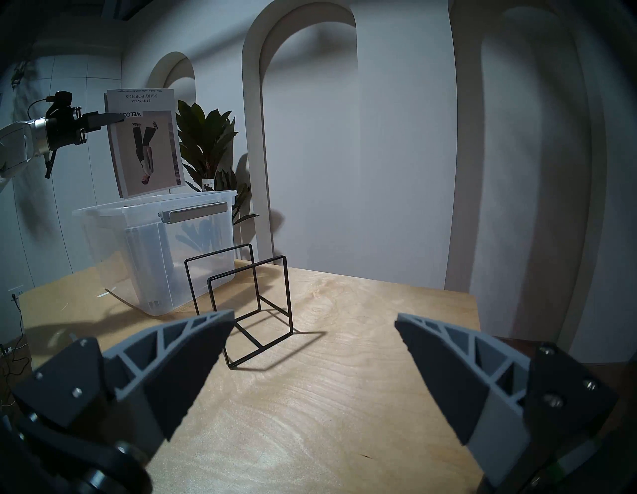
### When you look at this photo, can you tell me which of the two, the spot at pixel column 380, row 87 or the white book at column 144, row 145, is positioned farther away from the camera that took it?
the spot at pixel column 380, row 87

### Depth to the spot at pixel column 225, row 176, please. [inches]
62.2 inches

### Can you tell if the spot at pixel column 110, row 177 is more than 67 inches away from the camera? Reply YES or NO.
YES

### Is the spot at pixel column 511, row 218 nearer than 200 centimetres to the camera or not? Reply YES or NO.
YES

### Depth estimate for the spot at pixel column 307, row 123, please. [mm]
1596 millimetres

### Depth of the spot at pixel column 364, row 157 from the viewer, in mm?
1322 millimetres

